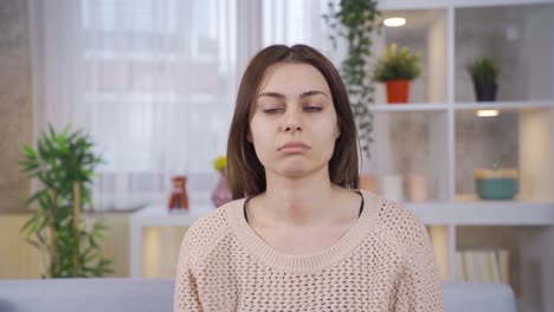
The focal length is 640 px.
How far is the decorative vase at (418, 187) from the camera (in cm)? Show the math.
Edge pixels: (416, 173), (416, 201)
Physical size: about 12.1 cm
Size in pixels = 201 - 173 = 28 px
Depth = focal length * physical size / size in pixels = 640 * 12.1 / 28 = 276.6 cm
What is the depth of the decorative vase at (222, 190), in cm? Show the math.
Edge pixels: (219, 172), (226, 203)
Physical size: about 14.0 cm
Size in pixels = sqrt((226 - 219)^2 + (203 - 172)^2) = 32 px
Depth = focal length * physical size / size in pixels = 640 * 14.0 / 32 = 280.0 cm
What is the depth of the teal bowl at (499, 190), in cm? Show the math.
Edge pixels: (476, 189), (517, 189)
Physical size: about 17.6 cm
Size in pixels = 517 - 476 = 41 px
Depth = focal length * physical size / size in pixels = 640 * 17.6 / 41 = 274.7 cm
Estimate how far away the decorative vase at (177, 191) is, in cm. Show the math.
Edge pixels: (176, 175), (178, 209)
Physical size: about 15.7 cm
Size in pixels = sqrt((178 - 176)^2 + (209 - 175)^2) = 34 px
Depth = focal length * physical size / size in pixels = 640 * 15.7 / 34 = 295.5 cm
